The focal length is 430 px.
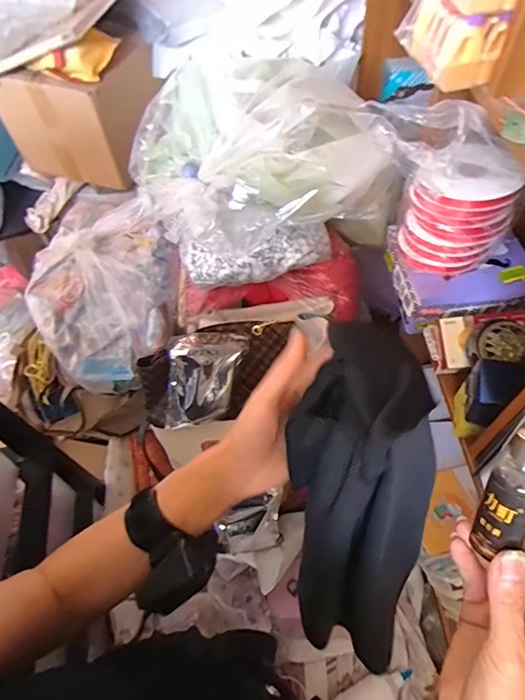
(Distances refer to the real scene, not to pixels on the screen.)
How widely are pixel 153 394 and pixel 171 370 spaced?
0.083m

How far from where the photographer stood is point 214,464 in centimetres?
34.4

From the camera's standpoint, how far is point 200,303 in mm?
874

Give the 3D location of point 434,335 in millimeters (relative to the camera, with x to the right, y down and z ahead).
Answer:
(286, -24, 719)

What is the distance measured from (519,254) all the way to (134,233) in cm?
69.3

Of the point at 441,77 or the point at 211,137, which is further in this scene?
the point at 211,137

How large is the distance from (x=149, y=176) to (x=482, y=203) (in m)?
0.569

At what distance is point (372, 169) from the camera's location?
714mm

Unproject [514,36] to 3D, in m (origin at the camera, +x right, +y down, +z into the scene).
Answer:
(0.257, -0.320, 0.441)

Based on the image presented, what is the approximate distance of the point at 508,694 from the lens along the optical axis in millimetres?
239

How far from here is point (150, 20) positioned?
2.888ft

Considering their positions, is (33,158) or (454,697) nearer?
(454,697)

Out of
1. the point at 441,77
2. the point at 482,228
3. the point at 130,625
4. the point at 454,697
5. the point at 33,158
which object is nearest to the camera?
the point at 454,697

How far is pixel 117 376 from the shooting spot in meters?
0.835

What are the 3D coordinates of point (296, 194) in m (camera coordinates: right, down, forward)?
(0.050, -0.231, 0.643)

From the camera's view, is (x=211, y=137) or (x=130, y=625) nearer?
(x=130, y=625)

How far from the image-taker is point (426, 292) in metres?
0.723

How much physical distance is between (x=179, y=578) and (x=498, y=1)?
2.006 ft

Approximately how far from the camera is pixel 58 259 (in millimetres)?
847

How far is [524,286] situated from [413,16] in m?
0.425

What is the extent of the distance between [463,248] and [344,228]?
284 mm

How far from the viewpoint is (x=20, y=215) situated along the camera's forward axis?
4.045 feet

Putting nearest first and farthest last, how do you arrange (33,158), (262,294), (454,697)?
(454,697) → (262,294) → (33,158)
